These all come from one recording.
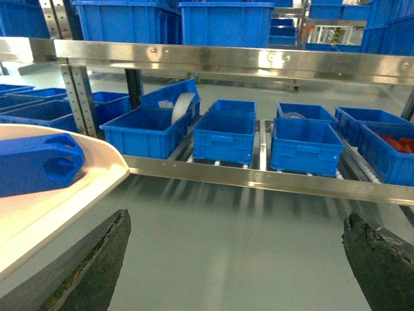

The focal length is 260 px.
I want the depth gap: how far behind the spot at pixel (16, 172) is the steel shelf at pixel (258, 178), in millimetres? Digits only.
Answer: 1005
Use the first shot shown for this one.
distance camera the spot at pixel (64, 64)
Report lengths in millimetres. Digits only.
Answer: 1201
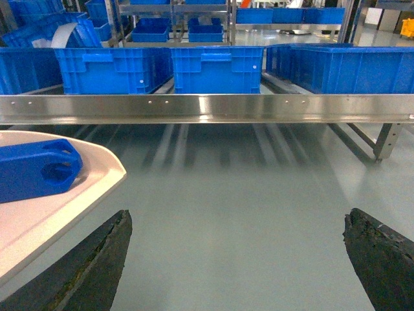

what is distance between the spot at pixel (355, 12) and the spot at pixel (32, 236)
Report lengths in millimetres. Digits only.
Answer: 1777
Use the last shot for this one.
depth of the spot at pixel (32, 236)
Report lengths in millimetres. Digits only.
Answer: 218
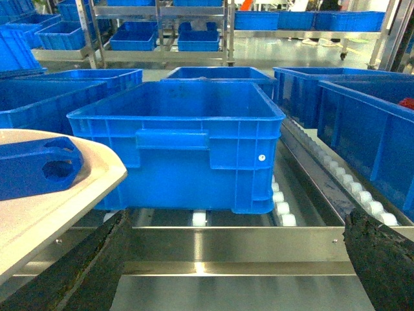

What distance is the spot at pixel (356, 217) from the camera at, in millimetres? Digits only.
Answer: 94
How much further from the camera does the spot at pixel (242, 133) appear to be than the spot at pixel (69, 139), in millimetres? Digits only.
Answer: 90
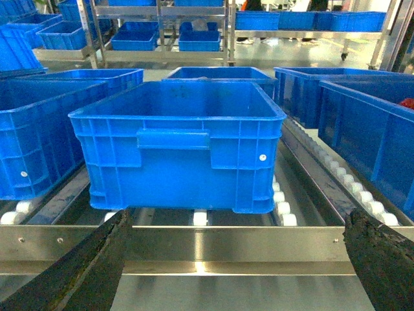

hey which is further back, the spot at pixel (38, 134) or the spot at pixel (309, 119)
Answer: spot at pixel (309, 119)
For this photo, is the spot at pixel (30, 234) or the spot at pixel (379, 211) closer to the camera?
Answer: spot at pixel (30, 234)
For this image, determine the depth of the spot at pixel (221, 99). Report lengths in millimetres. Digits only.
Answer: 768
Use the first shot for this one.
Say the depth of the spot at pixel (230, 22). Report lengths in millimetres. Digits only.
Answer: 986
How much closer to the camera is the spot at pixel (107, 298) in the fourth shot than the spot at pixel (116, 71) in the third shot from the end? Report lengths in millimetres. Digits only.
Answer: 827
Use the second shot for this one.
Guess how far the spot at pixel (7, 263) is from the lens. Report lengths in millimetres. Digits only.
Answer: 196
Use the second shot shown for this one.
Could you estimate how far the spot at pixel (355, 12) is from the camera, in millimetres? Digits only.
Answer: 1429
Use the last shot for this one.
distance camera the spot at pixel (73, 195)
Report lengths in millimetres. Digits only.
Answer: 445
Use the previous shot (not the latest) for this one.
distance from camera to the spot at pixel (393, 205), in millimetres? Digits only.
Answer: 491
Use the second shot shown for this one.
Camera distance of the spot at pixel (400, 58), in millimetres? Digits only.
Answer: 861
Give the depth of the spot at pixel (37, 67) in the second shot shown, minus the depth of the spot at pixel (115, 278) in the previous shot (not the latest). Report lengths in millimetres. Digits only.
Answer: 918
